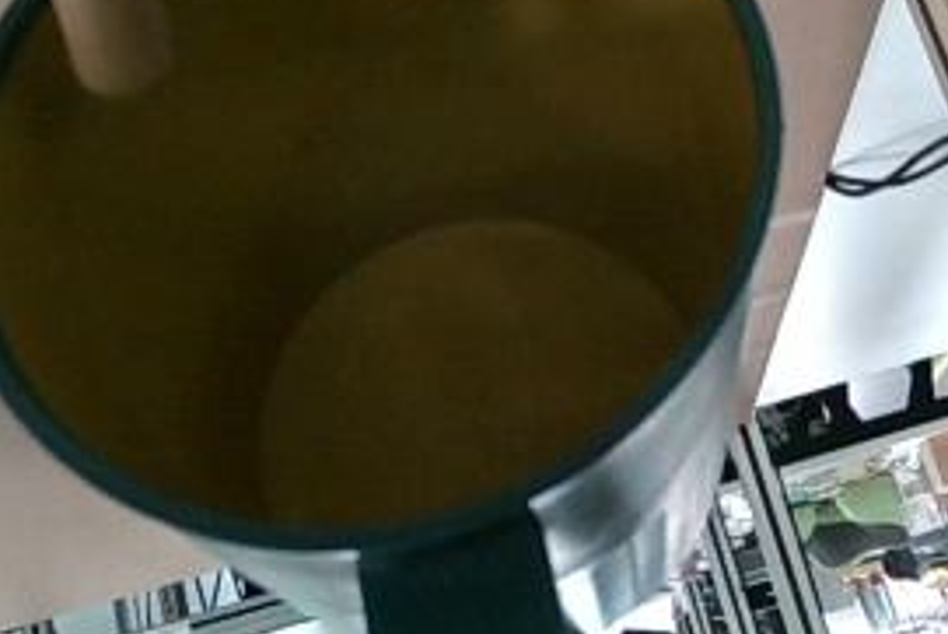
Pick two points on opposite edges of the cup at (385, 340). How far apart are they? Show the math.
True span ≈ 7.1 cm
Edge pixels: (183, 528), (751, 2)
Apparent span = sqrt((751 - 183)^2 + (528 - 2)^2) = 774 px
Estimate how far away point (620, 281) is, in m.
0.208
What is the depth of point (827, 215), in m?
1.083
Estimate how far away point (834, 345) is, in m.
1.527
